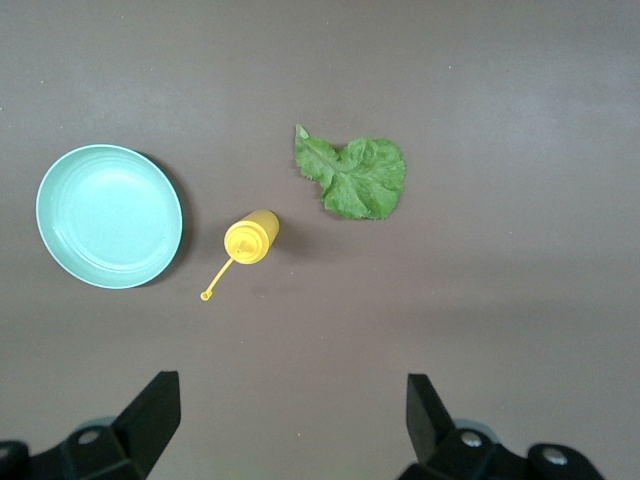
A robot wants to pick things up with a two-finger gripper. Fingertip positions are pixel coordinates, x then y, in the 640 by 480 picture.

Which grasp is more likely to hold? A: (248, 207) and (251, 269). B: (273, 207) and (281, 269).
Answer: A

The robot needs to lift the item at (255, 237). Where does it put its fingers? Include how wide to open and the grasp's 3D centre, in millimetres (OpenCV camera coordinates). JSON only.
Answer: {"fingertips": [[227, 217], [273, 259]], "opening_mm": 68, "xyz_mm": [-80, -3, 430]}

